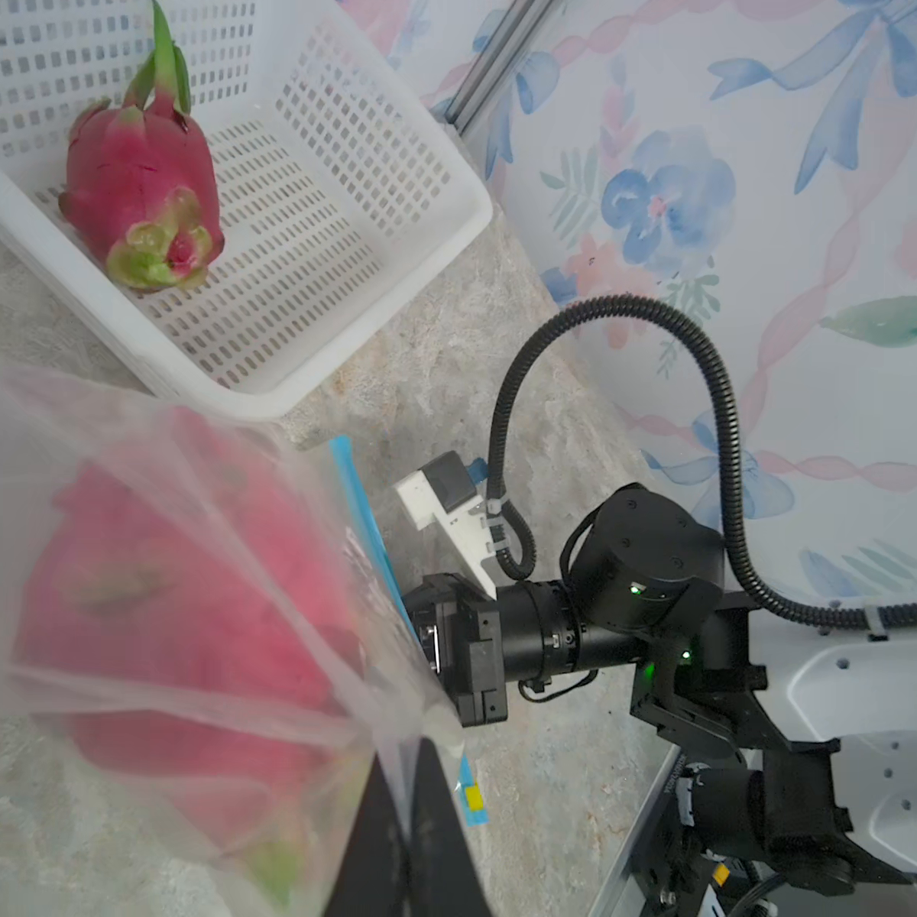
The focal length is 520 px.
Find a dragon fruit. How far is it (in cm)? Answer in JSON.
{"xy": [140, 205], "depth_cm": 28.5}
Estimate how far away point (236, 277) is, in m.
0.392
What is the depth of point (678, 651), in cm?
29.3
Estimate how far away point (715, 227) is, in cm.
56.9
